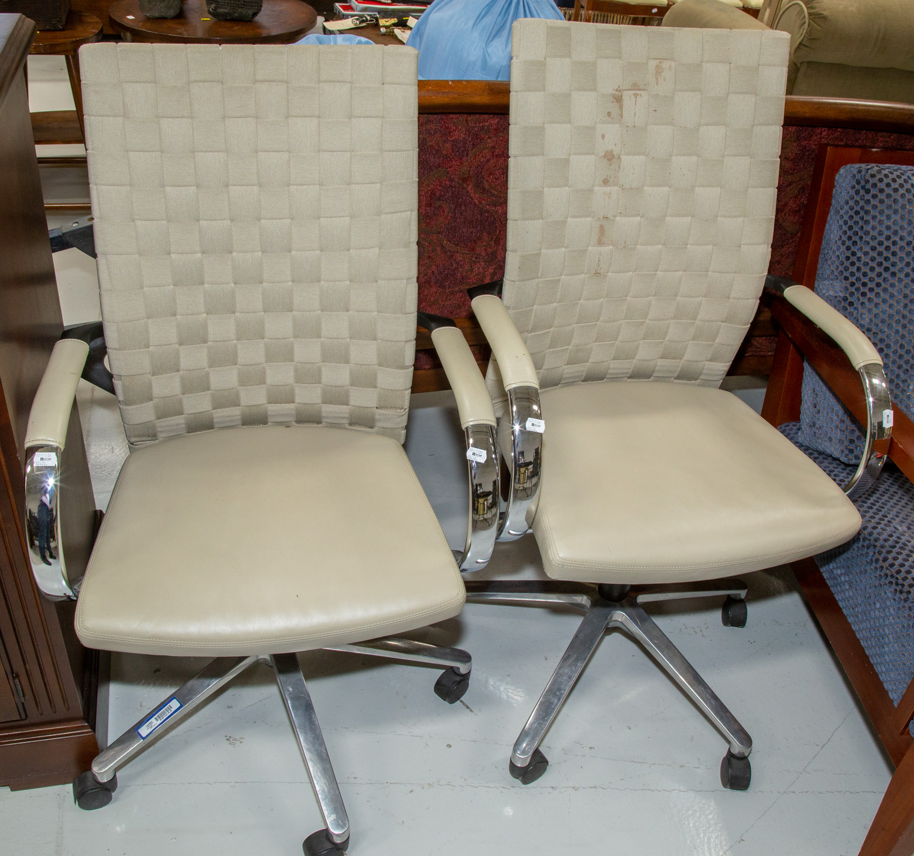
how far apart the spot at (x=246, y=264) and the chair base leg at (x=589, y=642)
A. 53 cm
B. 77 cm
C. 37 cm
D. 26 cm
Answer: B
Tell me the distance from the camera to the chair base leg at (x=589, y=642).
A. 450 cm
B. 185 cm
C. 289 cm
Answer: B
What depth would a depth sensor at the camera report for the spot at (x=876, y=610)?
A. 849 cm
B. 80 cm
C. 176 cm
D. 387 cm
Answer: C
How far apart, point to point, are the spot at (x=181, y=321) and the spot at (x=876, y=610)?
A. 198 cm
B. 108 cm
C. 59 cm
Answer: B
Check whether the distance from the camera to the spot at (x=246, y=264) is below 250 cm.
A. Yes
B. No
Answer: A
